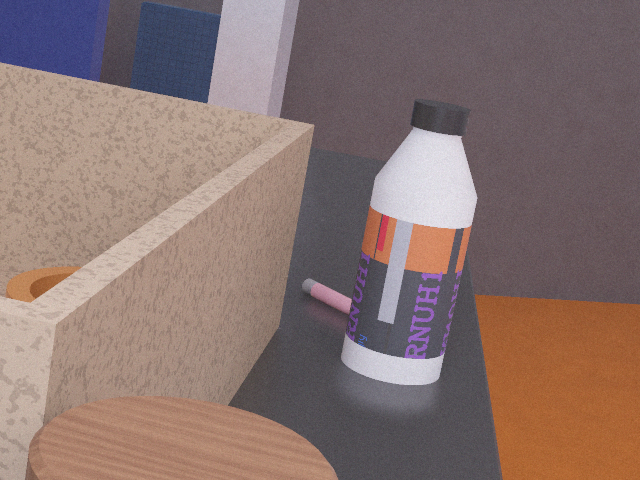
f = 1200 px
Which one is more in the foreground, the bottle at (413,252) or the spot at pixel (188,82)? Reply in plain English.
the bottle at (413,252)
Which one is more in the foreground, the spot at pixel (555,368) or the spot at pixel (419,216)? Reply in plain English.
the spot at pixel (419,216)
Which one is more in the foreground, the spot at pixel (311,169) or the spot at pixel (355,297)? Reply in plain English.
the spot at pixel (355,297)
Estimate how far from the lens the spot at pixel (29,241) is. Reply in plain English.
699 mm.
